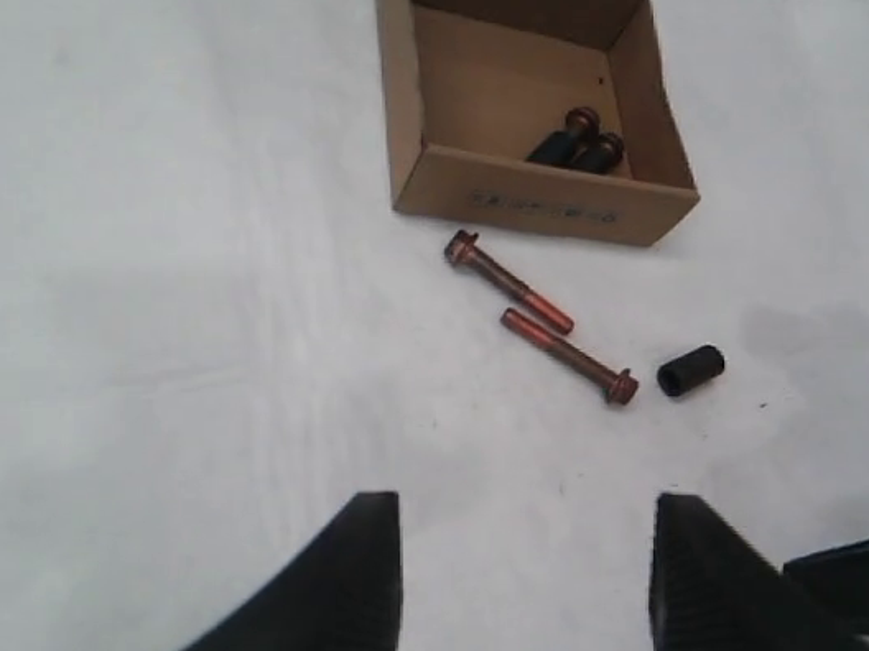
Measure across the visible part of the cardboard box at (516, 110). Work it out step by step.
Real size ≈ 15.3 cm
Edges: (385, 110), (670, 110)
Apparent size = 670 − 385 = 285 px
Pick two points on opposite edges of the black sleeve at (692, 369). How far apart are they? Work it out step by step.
Real size ≈ 3.5 cm
Edges: (661, 385), (721, 355)
Apparent size = √((721 − 661)² + (385 − 355)²) = 67 px
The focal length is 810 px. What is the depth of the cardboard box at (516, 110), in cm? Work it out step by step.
Distance = focal length × real size ÷ apparent size = 810 × 15.3 ÷ 285 = 43.5 cm
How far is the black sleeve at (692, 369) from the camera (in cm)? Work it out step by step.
Distance = focal length × real size ÷ apparent size = 810 × 3.5 ÷ 67 = 42.3 cm
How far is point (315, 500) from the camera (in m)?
0.323
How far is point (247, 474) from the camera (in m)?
0.317
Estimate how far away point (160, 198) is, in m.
0.351
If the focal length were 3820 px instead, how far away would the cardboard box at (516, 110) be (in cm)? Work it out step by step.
Distance = focal length × real size ÷ apparent size = 3820 × 15.3 ÷ 285 = 205.1 cm
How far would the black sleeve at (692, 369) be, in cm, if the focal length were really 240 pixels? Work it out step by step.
Distance = focal length × real size ÷ apparent size = 240 × 3.5 ÷ 67 = 12.5 cm
